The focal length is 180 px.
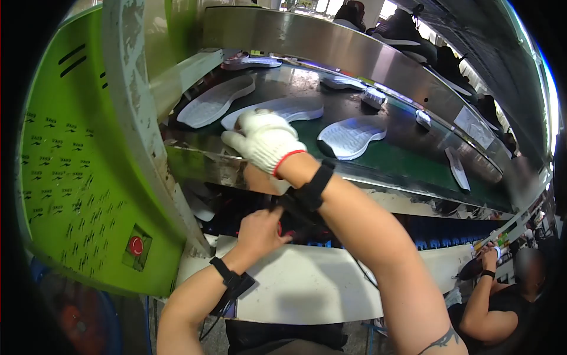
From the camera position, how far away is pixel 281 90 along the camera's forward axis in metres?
0.53

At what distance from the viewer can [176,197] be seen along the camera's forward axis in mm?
224

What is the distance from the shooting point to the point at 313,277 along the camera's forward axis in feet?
1.58

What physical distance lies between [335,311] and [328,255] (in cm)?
18.7

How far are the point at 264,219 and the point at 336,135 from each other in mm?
249

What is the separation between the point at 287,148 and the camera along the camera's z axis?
0.825 feet

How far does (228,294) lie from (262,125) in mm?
350

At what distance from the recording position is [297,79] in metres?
0.62

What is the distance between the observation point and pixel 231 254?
13.26 inches

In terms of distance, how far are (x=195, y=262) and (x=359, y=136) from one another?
57.3 cm

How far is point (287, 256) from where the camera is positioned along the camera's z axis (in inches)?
19.72

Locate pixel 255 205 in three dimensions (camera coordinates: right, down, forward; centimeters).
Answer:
(-12.0, 9.9, 57.3)

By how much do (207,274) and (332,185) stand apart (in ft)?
0.92

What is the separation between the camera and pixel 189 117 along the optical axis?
1.112 feet

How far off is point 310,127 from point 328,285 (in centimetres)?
45.2

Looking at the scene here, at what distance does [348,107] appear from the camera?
0.55 metres

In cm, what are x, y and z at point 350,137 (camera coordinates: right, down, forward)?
(13.9, -9.0, 41.6)

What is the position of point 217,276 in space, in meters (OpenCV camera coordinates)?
(-0.143, 0.192, 0.282)
